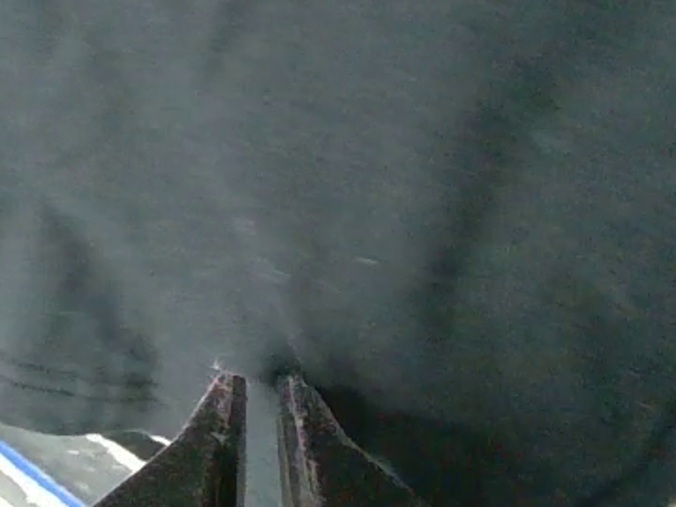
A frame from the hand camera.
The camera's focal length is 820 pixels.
At what distance from the camera does the spot at (252, 141) appear? Roughly is fine. Close to 115 mm.
Depth-wise, the spot at (385, 209) or the spot at (646, 62): which comes first? Should be the spot at (646, 62).
Which of the two, the spot at (92, 153) or the spot at (575, 194), is further from the camera? The spot at (92, 153) is farther.
Let me know whether the spot at (241, 318) is farther from the camera than 90 mm. yes
